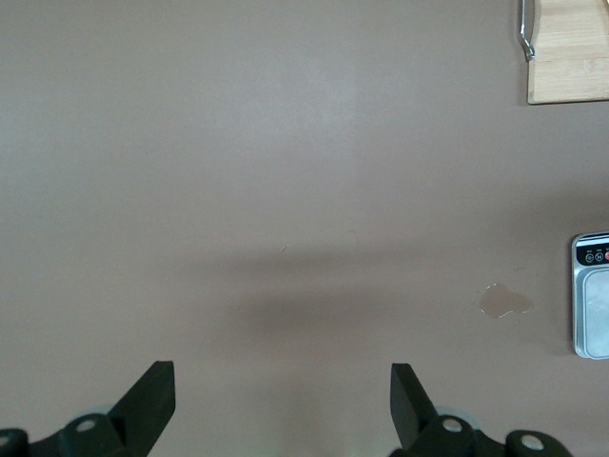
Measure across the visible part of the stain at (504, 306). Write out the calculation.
Physical size ≈ 4.8 cm
Edge pixels: (498, 318), (512, 292)
Size in the image = √((512 - 498)² + (318 - 292)²) = 30 px
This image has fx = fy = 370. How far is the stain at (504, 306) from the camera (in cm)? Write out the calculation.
Depth = focal length · physical size / size in the image = 370 · 4.8 / 30 = 59.2 cm
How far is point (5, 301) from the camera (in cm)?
60.1
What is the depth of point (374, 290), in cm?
59.2
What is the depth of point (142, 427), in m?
0.12
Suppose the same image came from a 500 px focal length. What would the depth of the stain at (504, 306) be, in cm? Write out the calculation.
Depth = focal length · physical size / size in the image = 500 · 4.8 / 30 = 80.0 cm
